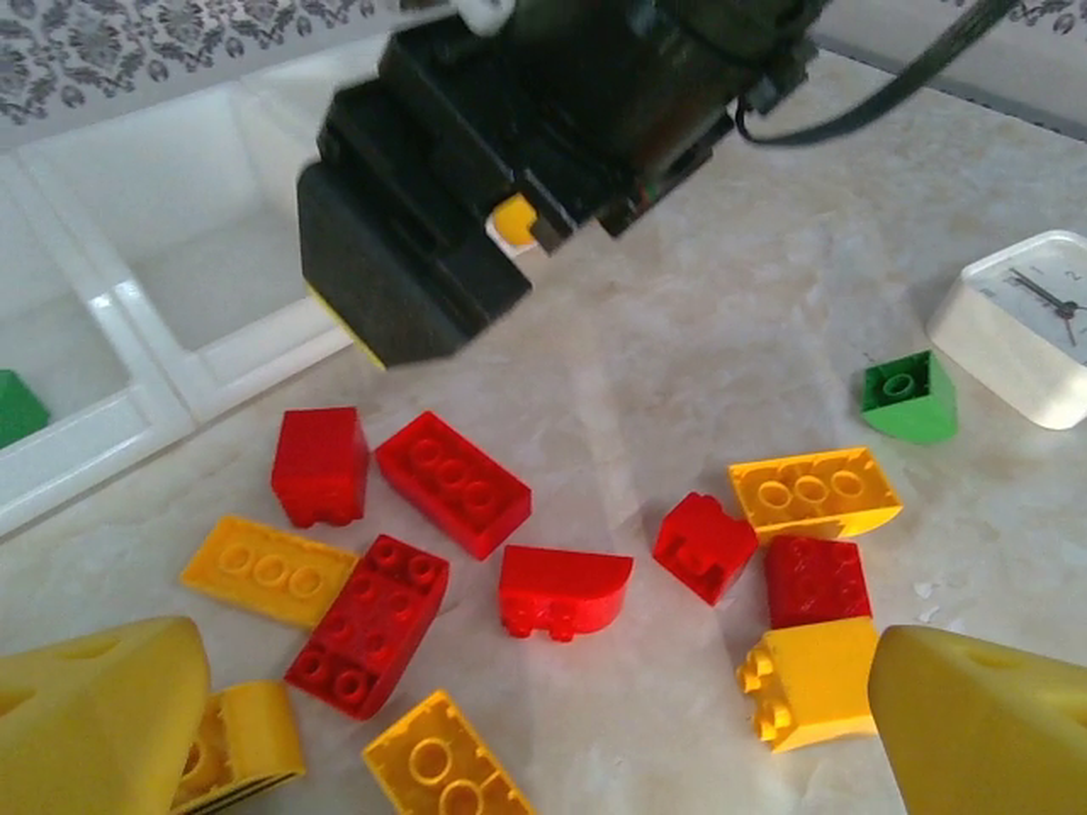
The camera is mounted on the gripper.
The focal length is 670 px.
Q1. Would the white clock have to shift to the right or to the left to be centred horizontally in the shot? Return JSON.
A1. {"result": "left"}

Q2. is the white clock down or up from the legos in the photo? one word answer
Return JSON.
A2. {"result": "up"}

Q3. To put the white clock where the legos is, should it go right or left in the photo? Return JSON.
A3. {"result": "left"}

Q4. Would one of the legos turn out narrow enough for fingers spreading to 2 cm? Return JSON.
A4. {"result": false}

